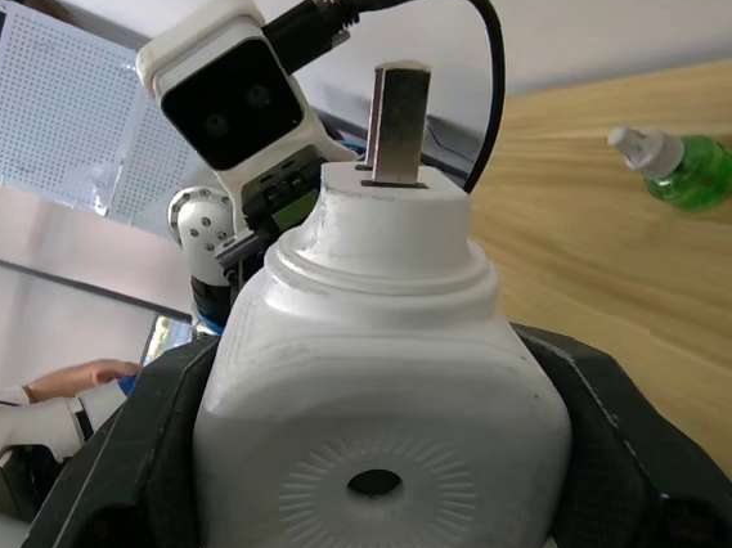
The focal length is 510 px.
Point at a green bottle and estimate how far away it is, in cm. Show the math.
Pixel: (687, 171)
Edges: (665, 201), (673, 137)
Span in the image = sqrt((673 - 665)^2 + (201 - 137)^2) = 64 px
True span ≈ 4.0 cm
Depth = focal length * true span / span in the image = 510 * 4.0 / 64 = 31.9 cm
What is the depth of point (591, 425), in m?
0.068
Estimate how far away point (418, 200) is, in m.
0.067
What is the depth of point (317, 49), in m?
0.182
